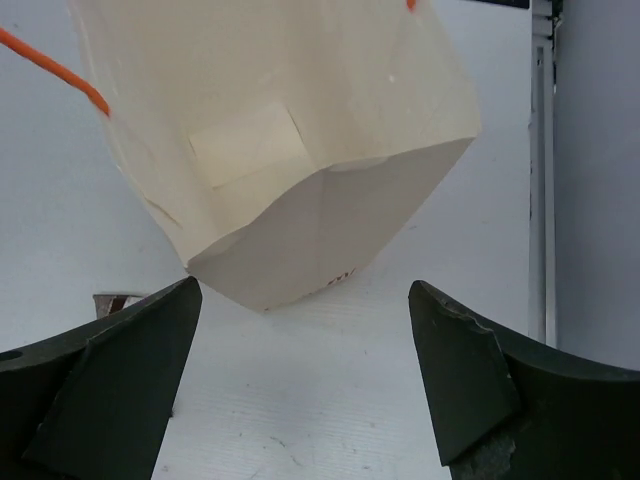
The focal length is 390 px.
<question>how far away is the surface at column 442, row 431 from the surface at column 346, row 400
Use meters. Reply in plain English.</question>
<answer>Around 0.271 meters, point to point.</answer>
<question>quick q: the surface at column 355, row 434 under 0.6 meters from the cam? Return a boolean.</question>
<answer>true</answer>
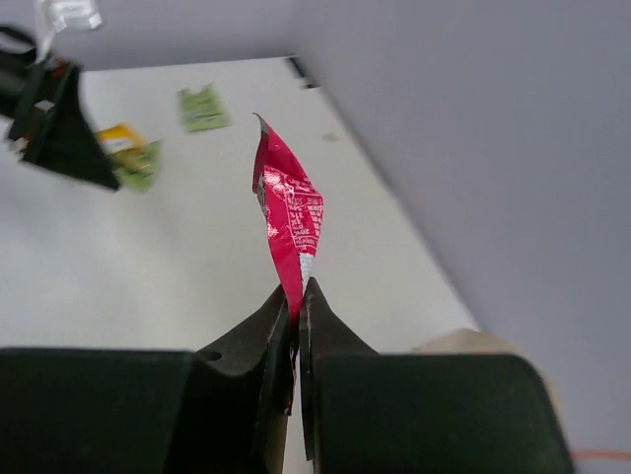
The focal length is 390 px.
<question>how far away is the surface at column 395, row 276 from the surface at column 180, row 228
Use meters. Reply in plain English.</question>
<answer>Around 0.391 meters, point to point.</answer>
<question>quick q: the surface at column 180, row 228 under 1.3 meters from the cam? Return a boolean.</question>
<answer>true</answer>
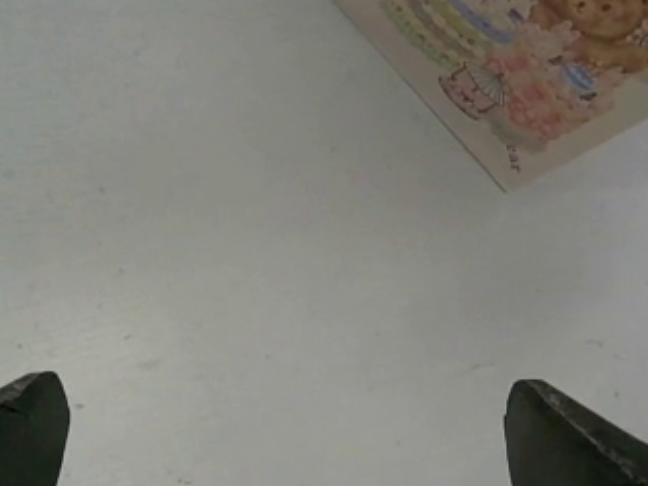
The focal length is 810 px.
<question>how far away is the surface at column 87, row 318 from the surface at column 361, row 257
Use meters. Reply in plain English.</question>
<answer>Around 0.163 meters, point to point.</answer>
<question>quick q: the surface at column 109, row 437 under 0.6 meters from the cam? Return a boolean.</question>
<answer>true</answer>
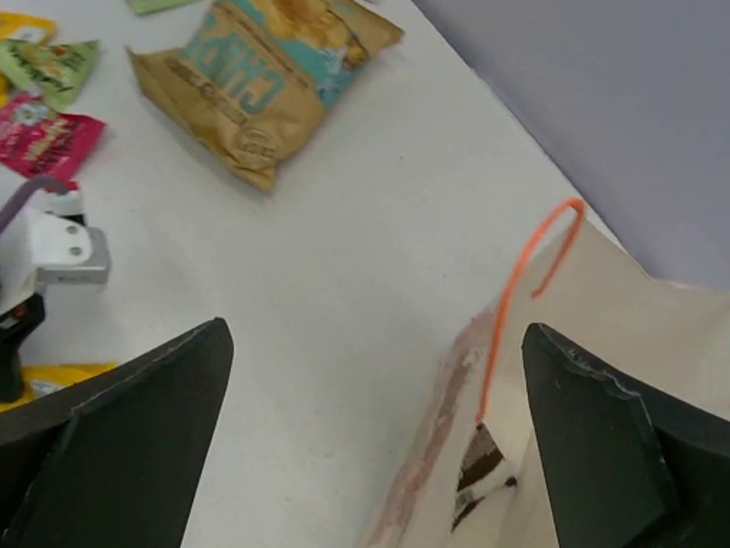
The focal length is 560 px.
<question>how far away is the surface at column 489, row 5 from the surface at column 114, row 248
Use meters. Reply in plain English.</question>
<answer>Around 0.508 meters, point to point.</answer>
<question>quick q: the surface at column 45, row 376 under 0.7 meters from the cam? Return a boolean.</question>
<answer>true</answer>
